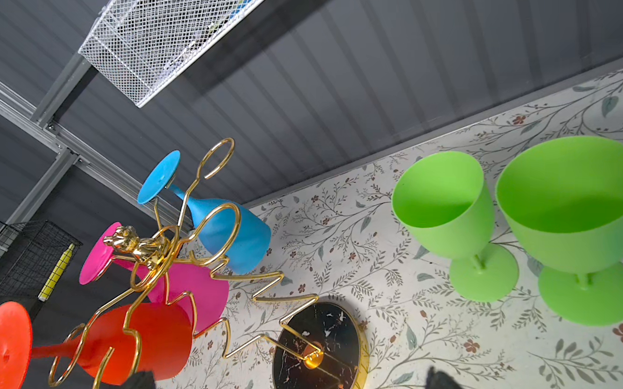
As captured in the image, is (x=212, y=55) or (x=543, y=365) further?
(x=212, y=55)

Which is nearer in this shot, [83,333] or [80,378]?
[83,333]

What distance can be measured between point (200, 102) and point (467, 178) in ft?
1.737

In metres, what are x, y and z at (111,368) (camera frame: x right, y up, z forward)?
(-0.189, -0.153, 0.275)

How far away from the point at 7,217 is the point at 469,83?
98.3cm

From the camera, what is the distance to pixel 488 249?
40.7 cm

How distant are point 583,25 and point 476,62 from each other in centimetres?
12.6

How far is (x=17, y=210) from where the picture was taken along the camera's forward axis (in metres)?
0.663

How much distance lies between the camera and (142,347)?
291 millimetres

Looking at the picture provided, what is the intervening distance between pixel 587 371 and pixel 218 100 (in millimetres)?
648

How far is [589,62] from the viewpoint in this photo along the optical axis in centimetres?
49.2

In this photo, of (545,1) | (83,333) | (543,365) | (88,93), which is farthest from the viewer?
(88,93)

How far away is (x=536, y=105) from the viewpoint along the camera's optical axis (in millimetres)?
491

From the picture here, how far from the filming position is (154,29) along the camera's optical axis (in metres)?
0.465

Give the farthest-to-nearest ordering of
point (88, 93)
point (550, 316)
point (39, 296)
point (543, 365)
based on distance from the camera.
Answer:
point (88, 93) → point (39, 296) → point (550, 316) → point (543, 365)

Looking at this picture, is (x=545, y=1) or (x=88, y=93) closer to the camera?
(x=545, y=1)

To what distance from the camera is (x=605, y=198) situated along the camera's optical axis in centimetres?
26.1

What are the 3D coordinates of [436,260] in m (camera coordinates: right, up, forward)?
(0.171, -0.087, 0.441)

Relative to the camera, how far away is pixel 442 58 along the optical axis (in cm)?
51.5

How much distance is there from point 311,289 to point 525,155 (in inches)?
14.68

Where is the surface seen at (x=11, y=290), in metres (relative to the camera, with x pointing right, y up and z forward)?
(-0.641, -0.192, 0.618)

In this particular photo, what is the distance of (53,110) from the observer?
0.691 m

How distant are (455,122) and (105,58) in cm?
58.5
